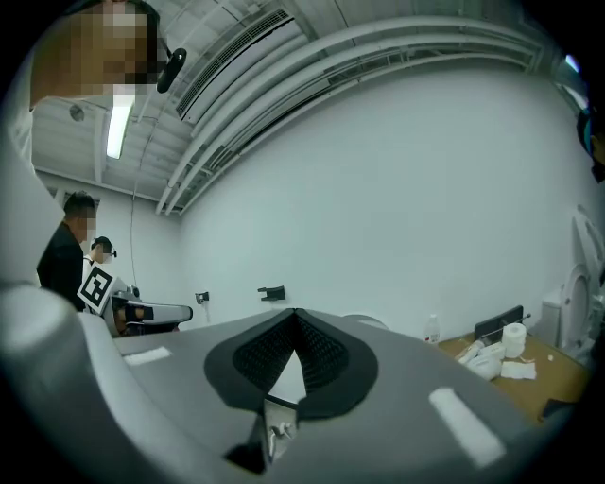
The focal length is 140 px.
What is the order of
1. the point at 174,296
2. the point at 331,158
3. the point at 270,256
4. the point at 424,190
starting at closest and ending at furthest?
1. the point at 424,190
2. the point at 331,158
3. the point at 270,256
4. the point at 174,296

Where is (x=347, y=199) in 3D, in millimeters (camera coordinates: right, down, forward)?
(269, -236, 788)

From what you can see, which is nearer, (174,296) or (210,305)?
(210,305)

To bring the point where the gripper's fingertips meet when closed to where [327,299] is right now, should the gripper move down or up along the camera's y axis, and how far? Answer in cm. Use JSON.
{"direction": "down", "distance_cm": 28.5}

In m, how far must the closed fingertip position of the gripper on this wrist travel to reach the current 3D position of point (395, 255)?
0.708

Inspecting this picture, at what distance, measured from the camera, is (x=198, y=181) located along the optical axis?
1.962m

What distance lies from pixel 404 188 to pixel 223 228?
155.4 centimetres

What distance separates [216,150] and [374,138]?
1575 mm

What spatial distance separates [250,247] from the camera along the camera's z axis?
1143 mm

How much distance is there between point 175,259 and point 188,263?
48.2cm

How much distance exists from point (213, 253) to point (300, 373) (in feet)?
4.635

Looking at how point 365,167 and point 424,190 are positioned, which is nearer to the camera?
point 424,190

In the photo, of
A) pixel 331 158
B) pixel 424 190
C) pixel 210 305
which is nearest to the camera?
pixel 424 190

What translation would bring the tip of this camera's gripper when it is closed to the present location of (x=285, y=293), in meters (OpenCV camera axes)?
(-0.101, 0.306, 0.824)

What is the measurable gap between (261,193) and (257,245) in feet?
1.445

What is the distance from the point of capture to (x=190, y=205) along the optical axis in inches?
80.30

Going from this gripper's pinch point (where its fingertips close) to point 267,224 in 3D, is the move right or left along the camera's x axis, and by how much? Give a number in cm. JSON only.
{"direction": "left", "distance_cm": 24.4}

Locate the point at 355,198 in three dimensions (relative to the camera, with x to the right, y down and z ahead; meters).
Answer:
(0.312, -0.236, 0.765)

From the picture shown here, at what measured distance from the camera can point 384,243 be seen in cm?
66.5

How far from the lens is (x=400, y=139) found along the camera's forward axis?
646 mm

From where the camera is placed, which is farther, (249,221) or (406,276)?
(249,221)

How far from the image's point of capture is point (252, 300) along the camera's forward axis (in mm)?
1070

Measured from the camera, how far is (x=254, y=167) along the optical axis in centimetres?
125.0

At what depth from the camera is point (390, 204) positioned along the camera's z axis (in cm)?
66.4

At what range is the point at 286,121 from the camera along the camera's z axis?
1.025 meters

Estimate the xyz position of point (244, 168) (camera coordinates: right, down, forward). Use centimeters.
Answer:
(-58.7, -74.7, 133.7)

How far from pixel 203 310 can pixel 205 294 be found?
0.279 m
